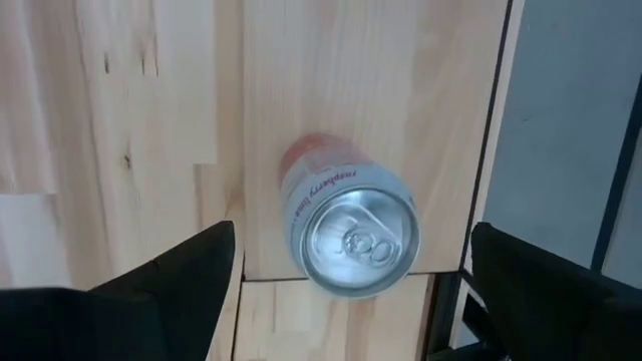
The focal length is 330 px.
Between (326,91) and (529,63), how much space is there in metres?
1.165

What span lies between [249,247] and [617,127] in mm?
1564

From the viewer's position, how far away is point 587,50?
113.5 centimetres

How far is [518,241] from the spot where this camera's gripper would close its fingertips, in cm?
4.7

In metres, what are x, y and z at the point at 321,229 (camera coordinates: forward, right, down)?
(0.157, -0.001, 0.023)

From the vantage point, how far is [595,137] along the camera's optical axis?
1.232 m

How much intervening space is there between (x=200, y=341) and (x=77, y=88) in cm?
25.4

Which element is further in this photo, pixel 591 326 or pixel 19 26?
pixel 19 26

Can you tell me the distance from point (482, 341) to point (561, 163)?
1.158 metres

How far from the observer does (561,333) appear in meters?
0.069

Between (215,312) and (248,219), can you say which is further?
(248,219)

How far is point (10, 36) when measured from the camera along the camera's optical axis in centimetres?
23.0

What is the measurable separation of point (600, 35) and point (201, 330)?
1552 millimetres

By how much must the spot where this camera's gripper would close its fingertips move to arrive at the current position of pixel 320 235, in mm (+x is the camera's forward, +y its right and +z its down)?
(48, -12, 7)

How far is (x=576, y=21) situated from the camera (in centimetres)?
110.0

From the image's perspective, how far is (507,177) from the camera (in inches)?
47.26

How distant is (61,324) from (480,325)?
42.0 cm

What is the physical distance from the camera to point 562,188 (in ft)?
4.141

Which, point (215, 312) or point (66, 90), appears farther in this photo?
point (66, 90)

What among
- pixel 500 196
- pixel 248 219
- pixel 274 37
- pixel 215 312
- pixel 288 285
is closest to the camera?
pixel 215 312

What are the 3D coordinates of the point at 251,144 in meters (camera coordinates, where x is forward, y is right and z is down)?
(0.240, -0.054, -0.027)

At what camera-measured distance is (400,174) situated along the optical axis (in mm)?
270

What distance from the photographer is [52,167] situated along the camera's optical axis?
0.844 feet

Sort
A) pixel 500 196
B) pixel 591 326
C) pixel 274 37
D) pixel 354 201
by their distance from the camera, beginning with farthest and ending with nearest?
1. pixel 500 196
2. pixel 274 37
3. pixel 354 201
4. pixel 591 326

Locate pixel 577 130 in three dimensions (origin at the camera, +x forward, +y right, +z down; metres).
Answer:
(1.209, 0.952, -0.191)

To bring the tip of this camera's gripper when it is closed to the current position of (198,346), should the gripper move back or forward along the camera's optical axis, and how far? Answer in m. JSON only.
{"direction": "back", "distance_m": 0.029}

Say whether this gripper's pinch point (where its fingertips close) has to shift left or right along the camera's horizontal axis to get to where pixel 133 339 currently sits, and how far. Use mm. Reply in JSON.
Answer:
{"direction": "left", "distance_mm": 44}
